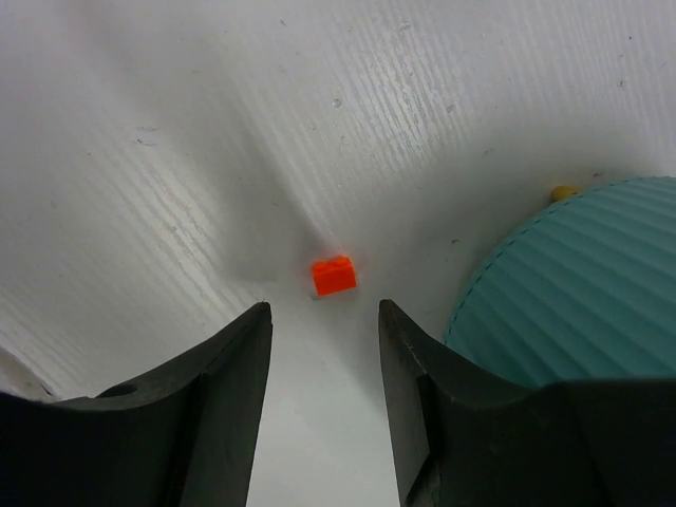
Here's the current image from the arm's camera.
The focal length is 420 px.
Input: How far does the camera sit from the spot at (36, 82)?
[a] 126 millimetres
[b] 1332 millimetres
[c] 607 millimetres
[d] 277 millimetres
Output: a
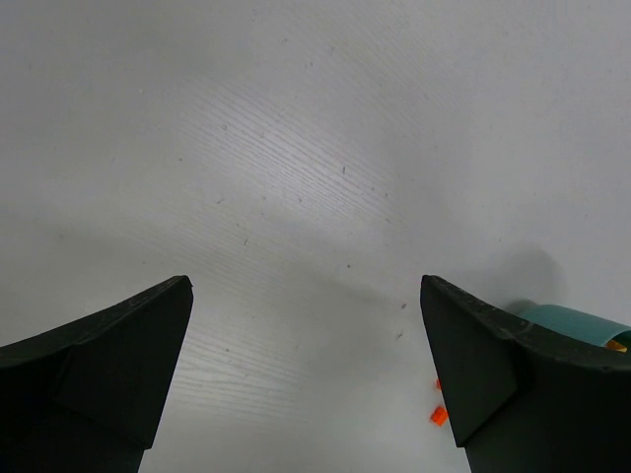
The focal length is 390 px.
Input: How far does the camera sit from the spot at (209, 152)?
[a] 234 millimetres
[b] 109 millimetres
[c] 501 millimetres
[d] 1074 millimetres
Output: a
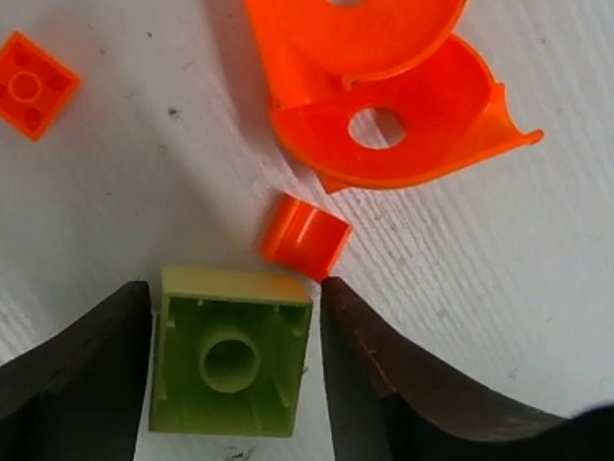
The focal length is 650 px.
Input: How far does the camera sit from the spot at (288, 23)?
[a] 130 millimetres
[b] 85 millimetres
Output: a
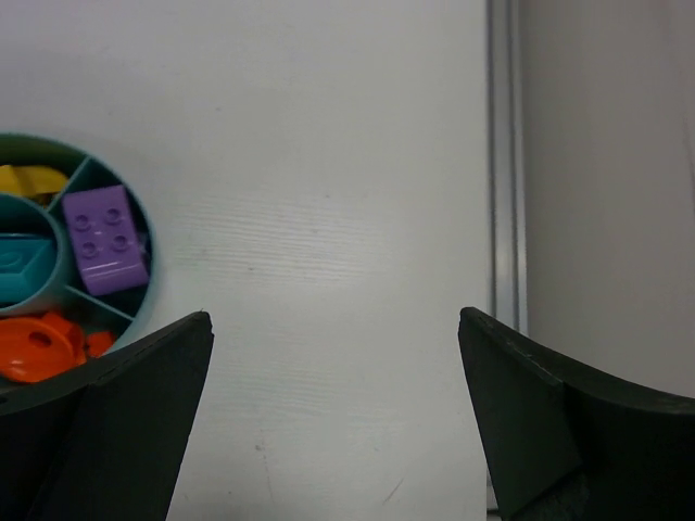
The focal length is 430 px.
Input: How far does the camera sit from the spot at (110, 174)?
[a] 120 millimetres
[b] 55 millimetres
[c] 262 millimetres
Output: c
